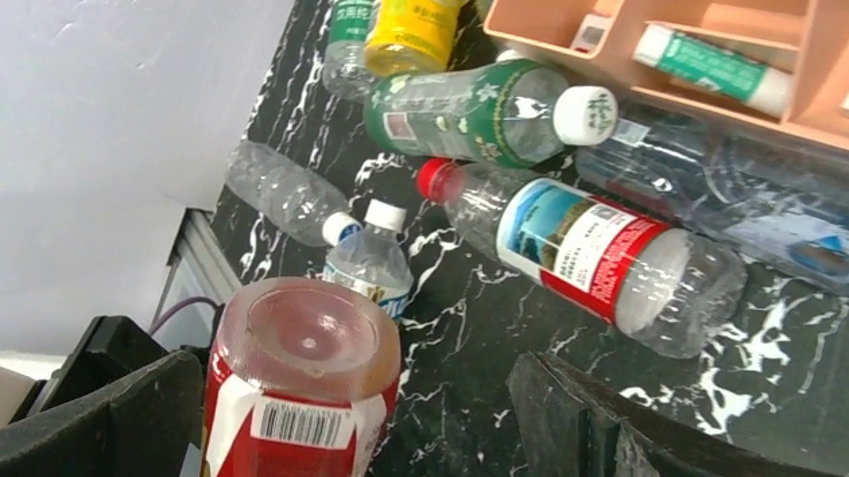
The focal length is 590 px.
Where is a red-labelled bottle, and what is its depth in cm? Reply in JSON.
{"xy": [302, 382], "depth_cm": 19.2}
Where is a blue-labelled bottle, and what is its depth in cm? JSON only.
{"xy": [826, 217], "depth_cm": 25.0}
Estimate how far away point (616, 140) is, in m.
0.32
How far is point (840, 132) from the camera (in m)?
0.26
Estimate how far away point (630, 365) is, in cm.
35.6
